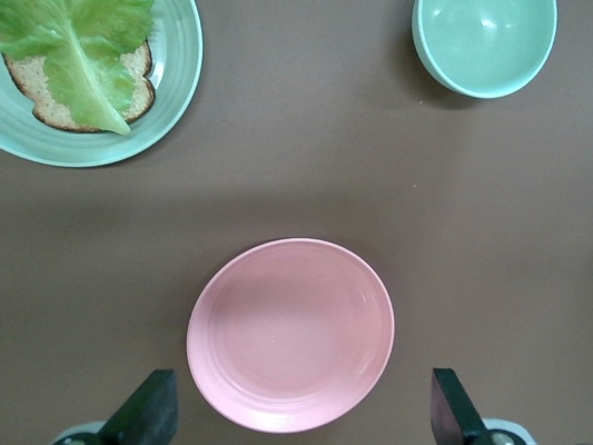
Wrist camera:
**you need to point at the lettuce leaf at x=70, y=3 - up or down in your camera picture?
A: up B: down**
A

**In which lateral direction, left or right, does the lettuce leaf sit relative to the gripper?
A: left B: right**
A

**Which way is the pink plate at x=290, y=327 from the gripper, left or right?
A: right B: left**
B

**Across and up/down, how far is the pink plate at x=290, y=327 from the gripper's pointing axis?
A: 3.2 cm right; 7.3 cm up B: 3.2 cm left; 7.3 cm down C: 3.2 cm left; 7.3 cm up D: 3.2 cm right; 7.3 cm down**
B

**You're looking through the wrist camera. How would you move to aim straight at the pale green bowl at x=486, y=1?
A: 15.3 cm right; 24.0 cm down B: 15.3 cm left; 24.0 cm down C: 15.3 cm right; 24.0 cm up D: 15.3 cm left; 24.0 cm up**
C

